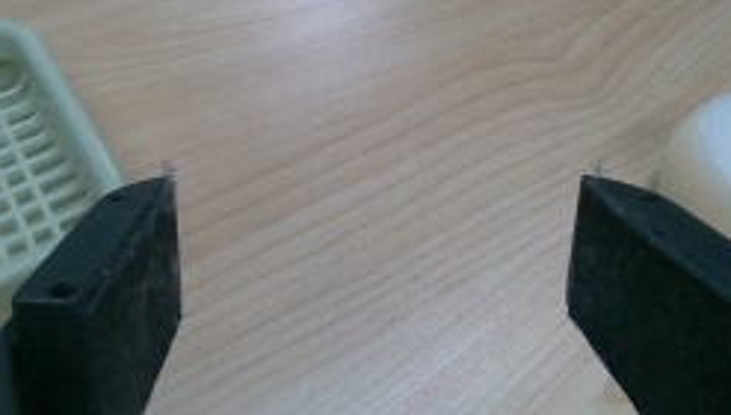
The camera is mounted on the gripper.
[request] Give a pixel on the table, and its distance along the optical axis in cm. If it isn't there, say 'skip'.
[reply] column 392, row 7, 31.3 cm
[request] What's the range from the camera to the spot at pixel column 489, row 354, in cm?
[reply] 20.9 cm
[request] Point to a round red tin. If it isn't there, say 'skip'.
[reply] skip
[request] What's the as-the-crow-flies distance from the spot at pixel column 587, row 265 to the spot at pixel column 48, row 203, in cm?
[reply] 17.4 cm
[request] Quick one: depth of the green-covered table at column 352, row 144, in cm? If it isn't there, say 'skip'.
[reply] skip
